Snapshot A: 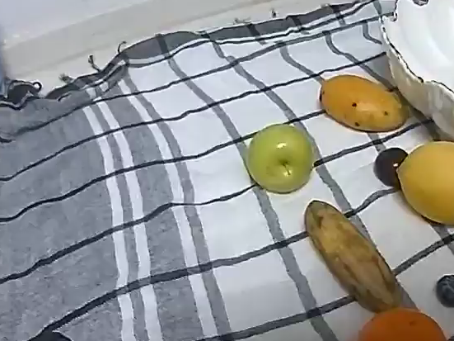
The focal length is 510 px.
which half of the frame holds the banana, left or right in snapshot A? right
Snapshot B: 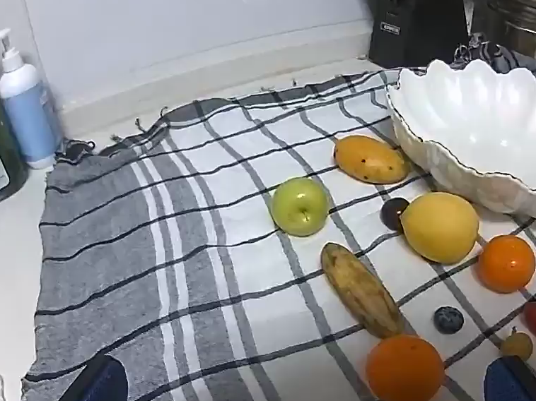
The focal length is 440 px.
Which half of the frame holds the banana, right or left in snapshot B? right
